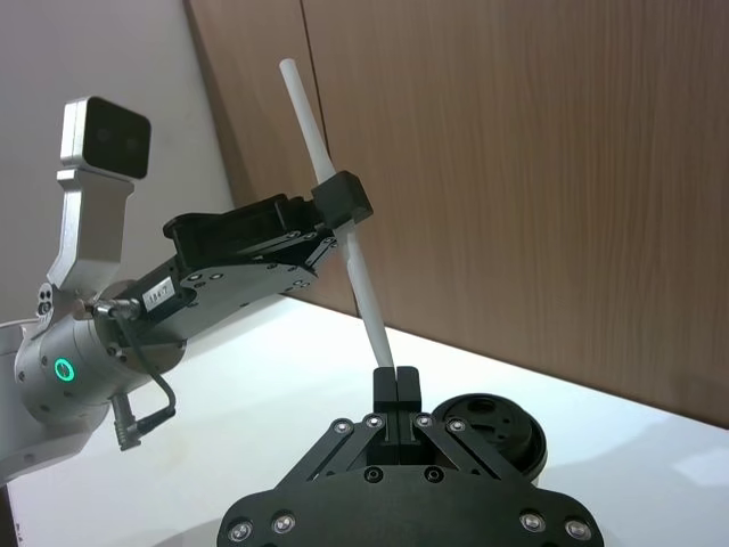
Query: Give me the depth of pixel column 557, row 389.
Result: 50.0 centimeters.
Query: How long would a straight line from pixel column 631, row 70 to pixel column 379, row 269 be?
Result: 41.9 centimeters.
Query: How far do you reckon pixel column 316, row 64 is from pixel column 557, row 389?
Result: 53.6 centimeters.
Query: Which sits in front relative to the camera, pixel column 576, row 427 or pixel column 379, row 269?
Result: Pixel column 576, row 427.
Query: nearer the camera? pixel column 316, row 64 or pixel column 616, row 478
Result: Pixel column 616, row 478.
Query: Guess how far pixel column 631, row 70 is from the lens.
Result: 36.6 centimeters.
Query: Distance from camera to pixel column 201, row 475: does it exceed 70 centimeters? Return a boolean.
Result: False
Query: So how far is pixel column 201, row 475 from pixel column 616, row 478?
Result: 39.6 centimeters.
